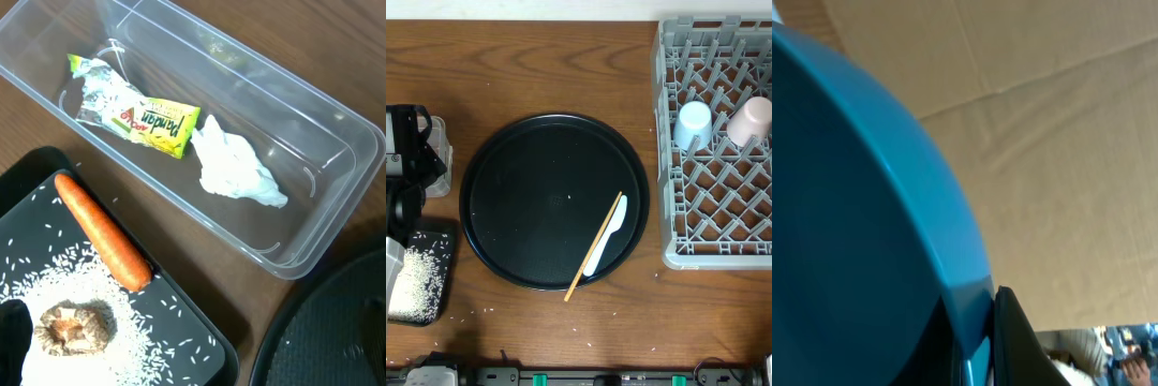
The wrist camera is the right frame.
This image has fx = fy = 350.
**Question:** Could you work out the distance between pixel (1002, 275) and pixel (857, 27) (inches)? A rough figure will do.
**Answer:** Close to 17 inches.

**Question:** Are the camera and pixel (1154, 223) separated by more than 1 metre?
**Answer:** no

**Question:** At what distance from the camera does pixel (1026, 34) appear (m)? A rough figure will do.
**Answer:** The depth is 0.39 metres.

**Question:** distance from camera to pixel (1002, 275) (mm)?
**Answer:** Depth: 578 millimetres.

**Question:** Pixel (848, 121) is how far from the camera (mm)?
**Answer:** Estimated at 67 millimetres.

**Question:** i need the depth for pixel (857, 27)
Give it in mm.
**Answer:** Approximately 450 millimetres.

